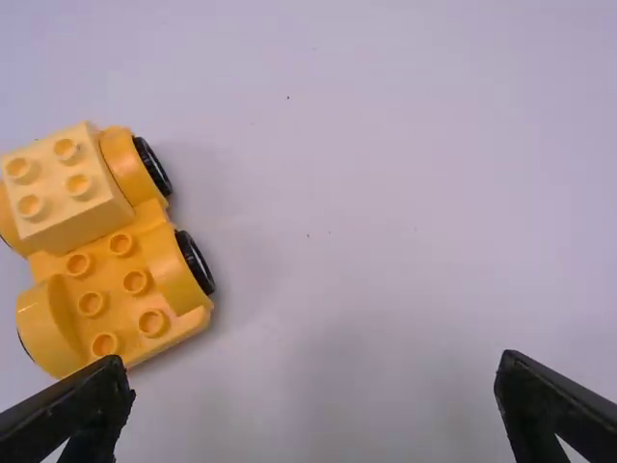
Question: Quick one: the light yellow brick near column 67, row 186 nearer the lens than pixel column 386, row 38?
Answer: Yes.

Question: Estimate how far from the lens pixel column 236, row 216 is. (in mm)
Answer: 167

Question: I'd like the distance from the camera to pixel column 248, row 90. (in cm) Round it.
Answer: 19

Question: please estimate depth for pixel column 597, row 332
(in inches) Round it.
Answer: 6

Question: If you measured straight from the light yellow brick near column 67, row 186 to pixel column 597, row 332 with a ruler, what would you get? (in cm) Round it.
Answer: 20

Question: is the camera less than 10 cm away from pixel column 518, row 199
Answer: No.

